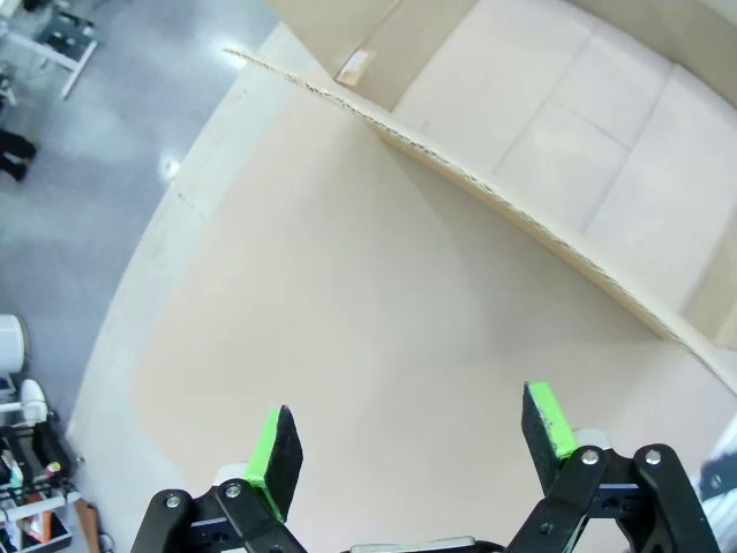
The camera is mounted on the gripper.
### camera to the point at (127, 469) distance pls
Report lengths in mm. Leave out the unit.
1688

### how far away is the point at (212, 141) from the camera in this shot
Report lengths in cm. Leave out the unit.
162.9

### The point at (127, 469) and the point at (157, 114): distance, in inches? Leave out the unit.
70.0

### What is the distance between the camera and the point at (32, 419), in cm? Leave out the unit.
187.2

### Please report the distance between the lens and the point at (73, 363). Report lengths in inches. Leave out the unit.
74.0

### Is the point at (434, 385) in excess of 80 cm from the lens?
no

